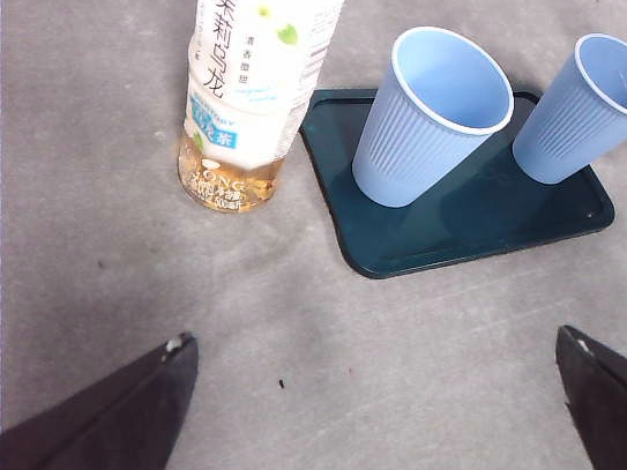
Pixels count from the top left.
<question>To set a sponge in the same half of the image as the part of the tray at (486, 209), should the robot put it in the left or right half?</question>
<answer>Right.</answer>
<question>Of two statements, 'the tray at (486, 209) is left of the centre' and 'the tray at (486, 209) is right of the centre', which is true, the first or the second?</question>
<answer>The second.</answer>
